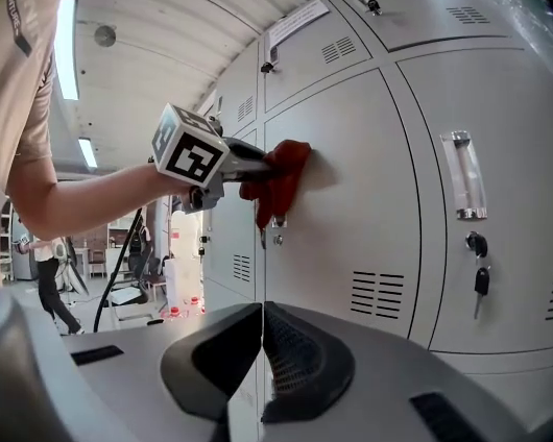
Input: What's the camera's distance to the door @ <367, 196>? I need it in cm. A rough figure will do.
Output: 20
Input: What's the camera's distance to the spot at <174, 191>? I need it in cm. A rough figure will do.
Output: 21
Input: What's the camera's distance to the spot at <171, 146>? I need it in cm. A rough figure will do.
Output: 14
Input: What's the camera's distance to the spot at <175, 326>? I need it in cm. A rough figure will do.
Output: 6
Input: What's the camera's distance to the spot at <304, 327>? I need it in cm. A rough figure will do.
Output: 7
Input: What's the camera's distance to the spot at <277, 160>? I need it in cm. A rough figure will do.
Output: 26
Input: Camera distance of the spot at <125, 225>? I need it in cm. A rough figure will do.
Output: 290
